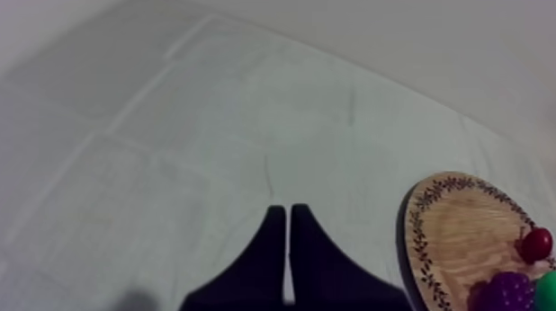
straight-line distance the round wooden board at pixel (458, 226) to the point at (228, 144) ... 30.8 centimetres
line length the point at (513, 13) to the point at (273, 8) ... 46.5 centimetres
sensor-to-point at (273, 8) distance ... 63.0 centimetres
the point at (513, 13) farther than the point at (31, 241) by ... 23.8 centimetres
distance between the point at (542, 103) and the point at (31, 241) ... 88.2 centimetres
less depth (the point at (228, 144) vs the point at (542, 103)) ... the point at (228, 144)
